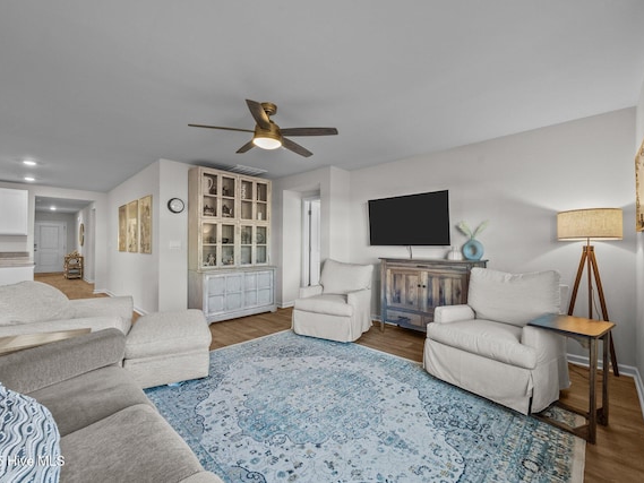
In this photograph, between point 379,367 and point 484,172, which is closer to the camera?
point 379,367

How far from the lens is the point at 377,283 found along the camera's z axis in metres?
4.60

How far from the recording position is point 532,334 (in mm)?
2022

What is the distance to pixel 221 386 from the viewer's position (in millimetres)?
2390

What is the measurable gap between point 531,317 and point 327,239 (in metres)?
2.88

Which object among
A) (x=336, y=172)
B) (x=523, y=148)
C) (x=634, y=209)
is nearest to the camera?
(x=634, y=209)

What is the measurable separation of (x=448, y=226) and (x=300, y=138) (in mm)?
2139

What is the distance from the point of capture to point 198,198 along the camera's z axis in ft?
14.3

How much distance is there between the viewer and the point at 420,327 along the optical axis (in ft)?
11.8

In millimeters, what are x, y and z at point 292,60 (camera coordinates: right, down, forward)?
(-198, -1215, 1990)

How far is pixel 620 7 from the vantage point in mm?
1550

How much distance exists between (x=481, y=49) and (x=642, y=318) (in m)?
2.38

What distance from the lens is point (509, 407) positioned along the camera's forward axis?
2062 mm

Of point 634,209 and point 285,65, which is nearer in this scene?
point 285,65

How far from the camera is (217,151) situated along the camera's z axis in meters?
3.97

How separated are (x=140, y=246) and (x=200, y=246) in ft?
4.04

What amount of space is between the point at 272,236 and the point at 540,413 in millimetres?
4561

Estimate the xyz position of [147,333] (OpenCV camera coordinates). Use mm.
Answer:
(-1379, 724, 2355)

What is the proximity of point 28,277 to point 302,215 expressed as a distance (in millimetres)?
4181

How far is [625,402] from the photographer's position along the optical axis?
218 cm

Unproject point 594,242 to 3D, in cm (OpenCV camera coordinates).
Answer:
(261, 1, 283)

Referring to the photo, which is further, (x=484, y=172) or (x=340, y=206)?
(x=340, y=206)

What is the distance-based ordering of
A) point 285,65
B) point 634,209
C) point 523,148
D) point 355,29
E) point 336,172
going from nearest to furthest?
point 355,29
point 285,65
point 634,209
point 523,148
point 336,172
